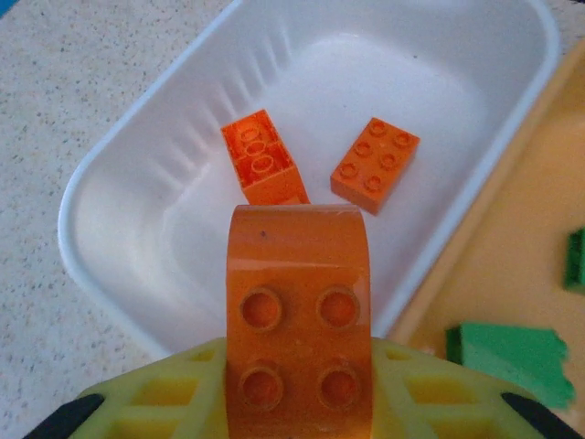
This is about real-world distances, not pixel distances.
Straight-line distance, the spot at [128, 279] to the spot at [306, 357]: 142 millimeters.
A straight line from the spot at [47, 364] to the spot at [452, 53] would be 313 millimeters long.
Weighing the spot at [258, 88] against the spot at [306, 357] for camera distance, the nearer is the spot at [306, 357].
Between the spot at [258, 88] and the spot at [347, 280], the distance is 202 millimeters.
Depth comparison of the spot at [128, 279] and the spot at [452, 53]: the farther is the spot at [452, 53].
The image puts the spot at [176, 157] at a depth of 221 millimeters.
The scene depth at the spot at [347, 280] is 78 millimeters.
